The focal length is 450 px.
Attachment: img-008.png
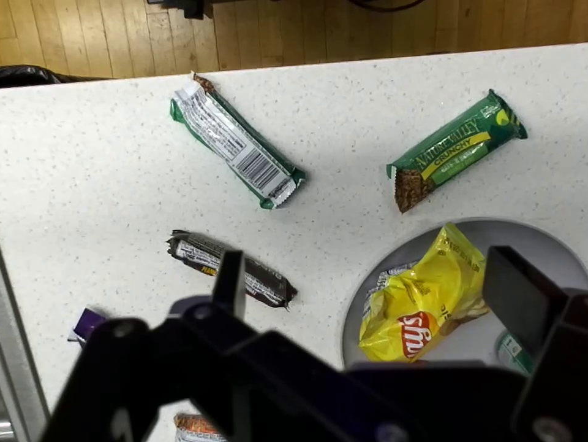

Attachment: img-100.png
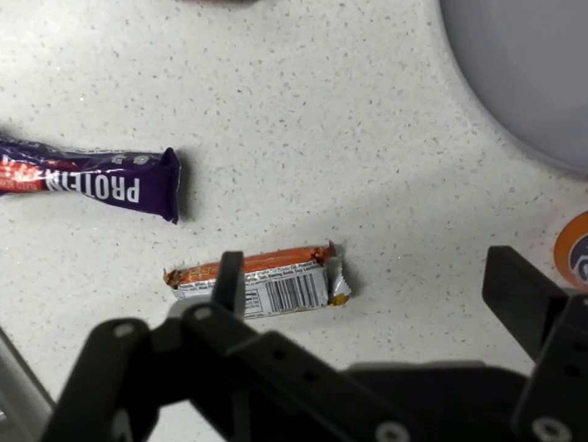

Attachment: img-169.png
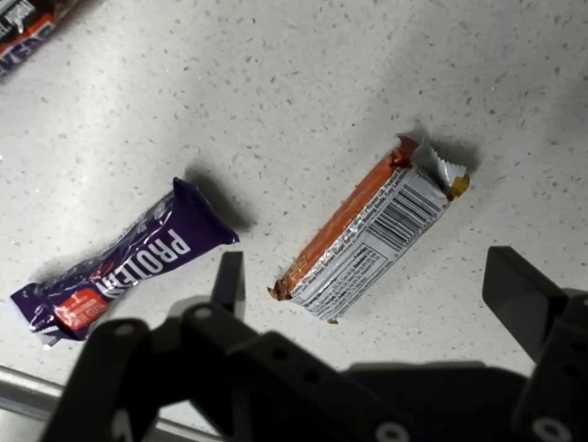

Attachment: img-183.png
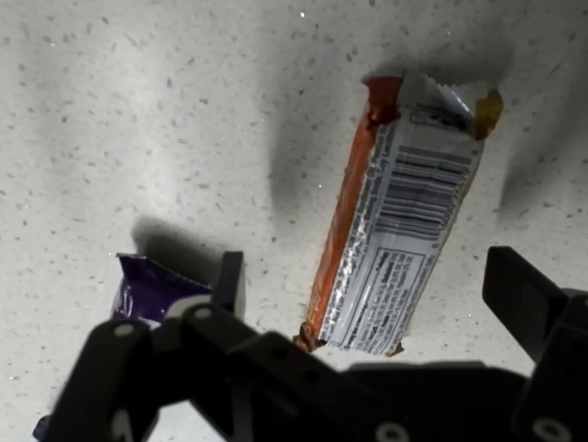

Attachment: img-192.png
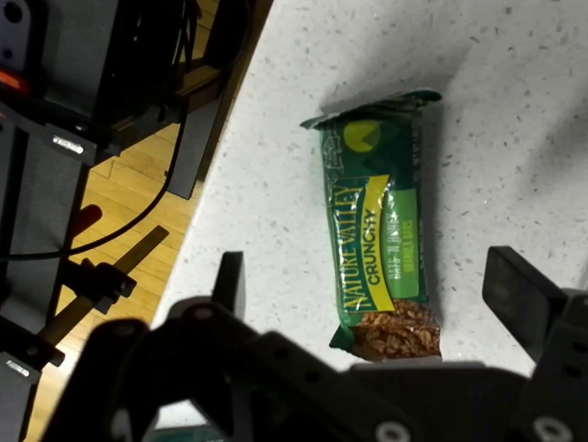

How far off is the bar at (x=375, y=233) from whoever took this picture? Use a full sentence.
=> The bar at (x=375, y=233) is at a depth of 0.196 meters.
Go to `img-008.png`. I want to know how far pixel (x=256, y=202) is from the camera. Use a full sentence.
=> In camera coordinates, pixel (x=256, y=202) has a depth of 0.428 meters.
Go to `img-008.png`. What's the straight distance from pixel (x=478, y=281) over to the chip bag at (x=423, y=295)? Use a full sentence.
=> Measured point to point, pixel (x=478, y=281) and the chip bag at (x=423, y=295) are 0.054 meters apart.
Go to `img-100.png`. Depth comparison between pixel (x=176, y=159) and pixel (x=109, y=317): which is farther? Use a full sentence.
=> Comparing pixel (x=109, y=317) and pixel (x=176, y=159), the more distant object is pixel (x=109, y=317).
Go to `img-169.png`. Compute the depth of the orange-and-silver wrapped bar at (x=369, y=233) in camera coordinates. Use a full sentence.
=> The photo places the orange-and-silver wrapped bar at (x=369, y=233) at a depth of 0.231 meters.
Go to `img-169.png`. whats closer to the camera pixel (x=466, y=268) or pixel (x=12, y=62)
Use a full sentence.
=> Out of pixel (x=466, y=268) and pixel (x=12, y=62), closest to the camera is pixel (x=12, y=62).
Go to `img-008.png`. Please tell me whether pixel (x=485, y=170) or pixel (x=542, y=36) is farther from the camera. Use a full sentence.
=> Of pixel (x=485, y=170) and pixel (x=542, y=36), the one sitting further away is pixel (x=542, y=36).
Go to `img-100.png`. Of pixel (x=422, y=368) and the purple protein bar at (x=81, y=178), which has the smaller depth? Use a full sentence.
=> Weighing pixel (x=422, y=368) against the purple protein bar at (x=81, y=178) for camera distance, the nearer is pixel (x=422, y=368).
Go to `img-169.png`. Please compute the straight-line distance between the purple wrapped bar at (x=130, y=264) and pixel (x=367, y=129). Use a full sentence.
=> A string stretched from the purple wrapped bar at (x=130, y=264) to pixel (x=367, y=129) would measure 0.144 meters.
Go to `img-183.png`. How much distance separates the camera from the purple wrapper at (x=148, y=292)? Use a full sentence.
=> The purple wrapper at (x=148, y=292) lies at roughly 0.174 meters from the camera.
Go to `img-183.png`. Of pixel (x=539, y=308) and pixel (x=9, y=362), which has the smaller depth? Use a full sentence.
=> Depth-wise, of pixel (x=539, y=308) and pixel (x=9, y=362), the nearer is pixel (x=539, y=308).
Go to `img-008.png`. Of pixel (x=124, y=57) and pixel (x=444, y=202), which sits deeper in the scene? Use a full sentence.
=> Of the two, pixel (x=124, y=57) and pixel (x=444, y=202), the farther is pixel (x=124, y=57).
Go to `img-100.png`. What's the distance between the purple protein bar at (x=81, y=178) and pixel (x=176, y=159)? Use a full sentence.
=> The segment joining the purple protein bar at (x=81, y=178) and pixel (x=176, y=159) has a length of 0.057 meters.
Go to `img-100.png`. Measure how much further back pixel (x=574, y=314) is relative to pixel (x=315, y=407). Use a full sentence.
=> Pixel (x=574, y=314) is more remote from the camera than pixel (x=315, y=407) by 0.038 meters.
